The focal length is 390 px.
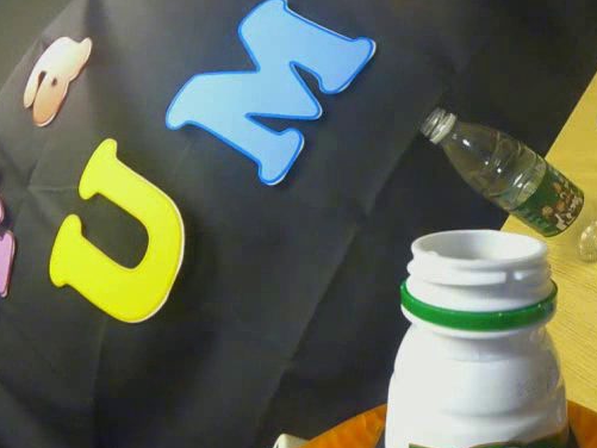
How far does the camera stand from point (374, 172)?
649 mm

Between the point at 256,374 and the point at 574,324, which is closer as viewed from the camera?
the point at 574,324

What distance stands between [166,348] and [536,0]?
1112 mm

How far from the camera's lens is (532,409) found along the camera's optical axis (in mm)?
75

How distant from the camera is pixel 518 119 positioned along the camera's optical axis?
2.050 feet

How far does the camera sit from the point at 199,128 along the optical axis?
69.3 centimetres

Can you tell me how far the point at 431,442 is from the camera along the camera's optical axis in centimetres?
8.4

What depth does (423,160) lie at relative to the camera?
64.0 centimetres

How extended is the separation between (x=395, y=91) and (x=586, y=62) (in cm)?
44.6

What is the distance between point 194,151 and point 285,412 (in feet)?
1.784

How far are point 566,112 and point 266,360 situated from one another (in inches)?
30.86

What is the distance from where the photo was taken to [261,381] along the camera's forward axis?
0.651 meters

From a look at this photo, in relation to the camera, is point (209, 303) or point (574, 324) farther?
point (209, 303)

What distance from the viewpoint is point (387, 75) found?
2.159ft

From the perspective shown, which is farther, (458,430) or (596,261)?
(596,261)

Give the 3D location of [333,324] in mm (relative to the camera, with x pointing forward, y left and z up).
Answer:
(640, -51, -191)

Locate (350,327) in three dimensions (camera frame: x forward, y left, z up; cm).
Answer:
(63.7, -8.1, -19.7)

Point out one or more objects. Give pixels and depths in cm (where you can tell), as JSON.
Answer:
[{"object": "black cloth wall", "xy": [209, 284], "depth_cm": 66.8}, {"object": "clear water bottle", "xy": [518, 179]}]
